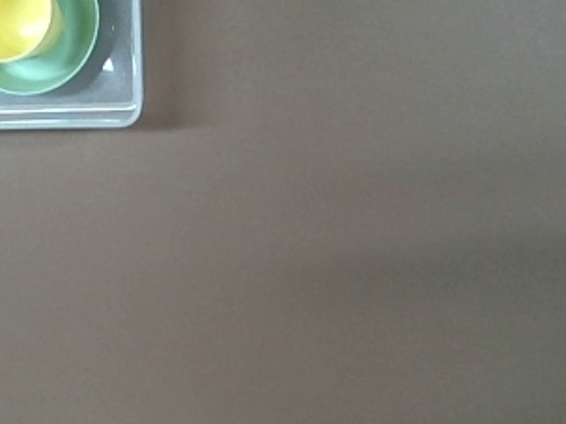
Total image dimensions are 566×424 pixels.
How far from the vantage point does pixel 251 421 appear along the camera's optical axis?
0.643 meters

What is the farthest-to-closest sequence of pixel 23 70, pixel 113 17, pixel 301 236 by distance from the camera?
pixel 301 236
pixel 113 17
pixel 23 70

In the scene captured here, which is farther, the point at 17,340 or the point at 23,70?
the point at 17,340

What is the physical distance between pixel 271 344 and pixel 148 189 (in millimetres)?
171

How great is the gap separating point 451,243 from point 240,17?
0.257 metres

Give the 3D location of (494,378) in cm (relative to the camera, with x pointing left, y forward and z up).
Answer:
(-17.7, 65.5, -14.2)

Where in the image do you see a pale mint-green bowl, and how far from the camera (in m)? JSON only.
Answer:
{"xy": [66, 53], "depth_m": 0.530}

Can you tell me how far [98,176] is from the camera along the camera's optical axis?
1.967ft

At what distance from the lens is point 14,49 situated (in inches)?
20.10

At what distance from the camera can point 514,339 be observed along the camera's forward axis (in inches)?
25.65

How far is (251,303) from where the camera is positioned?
62.7 centimetres

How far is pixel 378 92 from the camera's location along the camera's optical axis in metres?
0.610

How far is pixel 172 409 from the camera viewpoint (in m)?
0.635

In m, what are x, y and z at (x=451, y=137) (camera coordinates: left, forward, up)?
(-0.135, 0.620, 0.062)

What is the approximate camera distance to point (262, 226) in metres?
0.618

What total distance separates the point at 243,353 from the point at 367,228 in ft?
0.494

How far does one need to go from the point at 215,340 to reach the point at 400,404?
0.169 m
